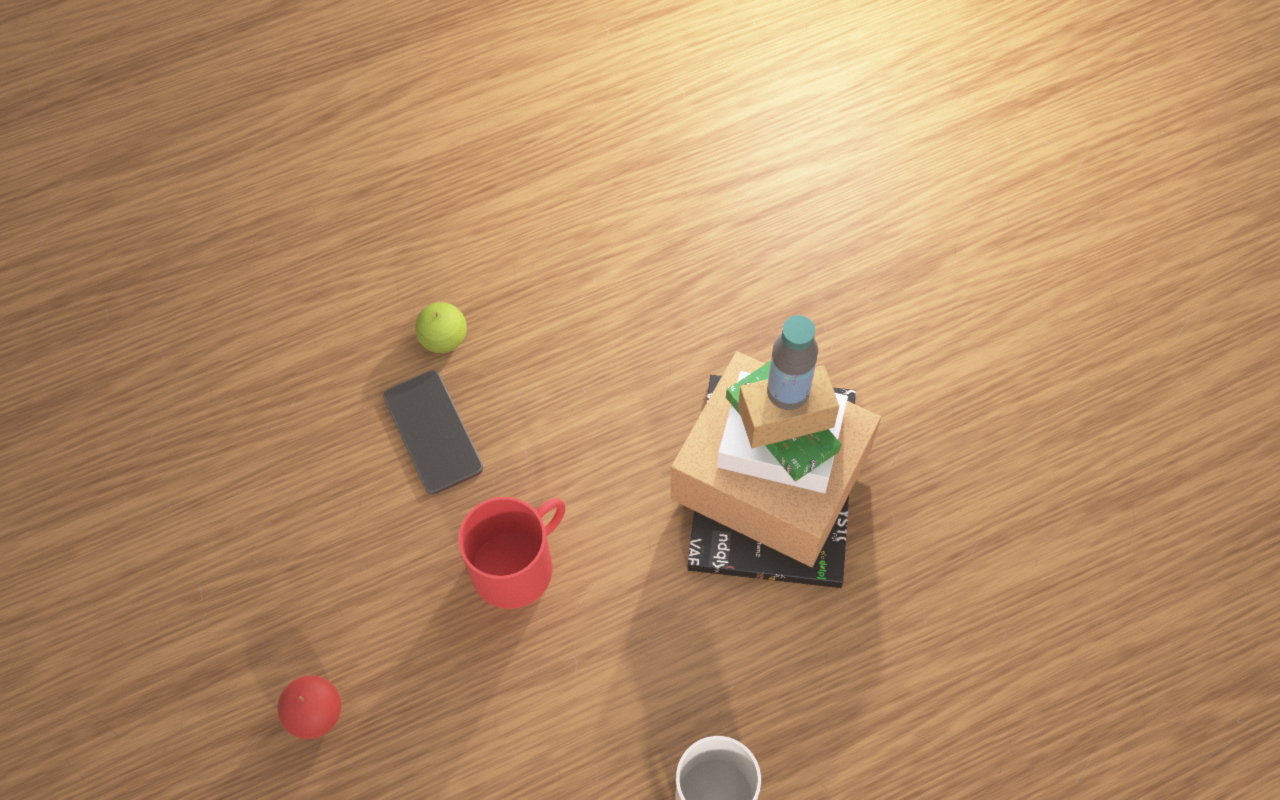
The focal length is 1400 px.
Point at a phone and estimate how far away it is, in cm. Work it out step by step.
Position in the image: (433, 432)
Edges: (405, 444), (460, 419)
Span in the image = √((460 − 405)² + (444 − 419)²) = 60 px
Real span ≈ 6.9 cm
Depth = focal length × real span ÷ span in the image = 1400 × 6.9 ÷ 60 = 161.0 cm
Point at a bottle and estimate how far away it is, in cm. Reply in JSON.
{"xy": [793, 364], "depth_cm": 129.6}
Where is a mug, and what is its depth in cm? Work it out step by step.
Position in the image: (509, 549)
Edges: (494, 605), (516, 498)
Span in the image = √((516 − 494)² + (605 − 498)²) = 109 px
Real span ≈ 11.7 cm
Depth = focal length × real span ÷ span in the image = 1400 × 11.7 ÷ 109 = 150.3 cm
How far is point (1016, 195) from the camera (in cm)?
175.4
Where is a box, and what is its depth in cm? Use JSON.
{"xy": [787, 423], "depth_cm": 138.3}
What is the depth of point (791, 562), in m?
1.52
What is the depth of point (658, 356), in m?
1.66
